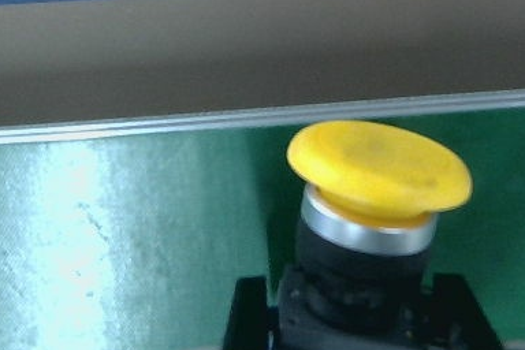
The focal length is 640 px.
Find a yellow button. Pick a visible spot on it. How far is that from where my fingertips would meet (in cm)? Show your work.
Where the fingertips would meet: at (348, 312), depth ≈ 16.0 cm
Yellow button: at (383, 175), depth ≈ 13.8 cm
Forward = object depth − fingertip depth = 13.8 − 16.0 = -2.2 cm
Right of the fingertips ≈ 0.6 cm
Down from the fingertips ≈ -3.8 cm
Distance = √(forward² + right² + down²) = √((-2.2)² + 0.6² + (-3.8)²) = 4.4 cm
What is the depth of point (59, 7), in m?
0.230
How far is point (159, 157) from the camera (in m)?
0.165
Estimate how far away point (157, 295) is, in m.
0.169
